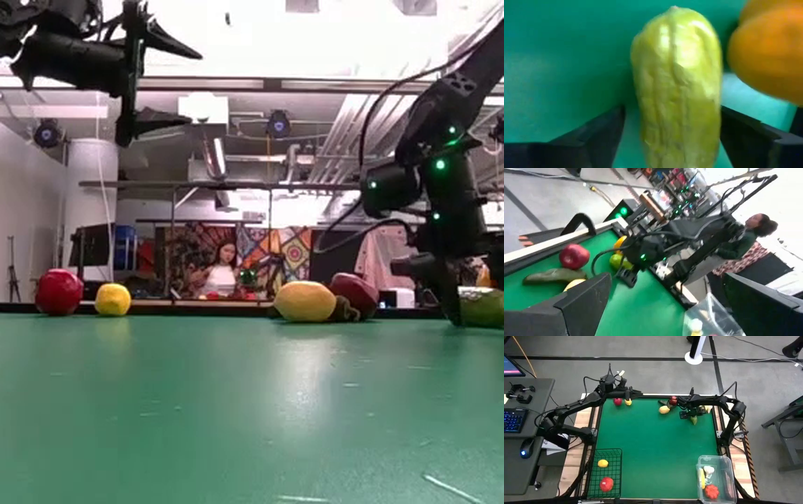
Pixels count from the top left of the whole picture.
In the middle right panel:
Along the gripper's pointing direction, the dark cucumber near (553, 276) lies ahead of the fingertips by 0.196m.
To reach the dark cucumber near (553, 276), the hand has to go left.
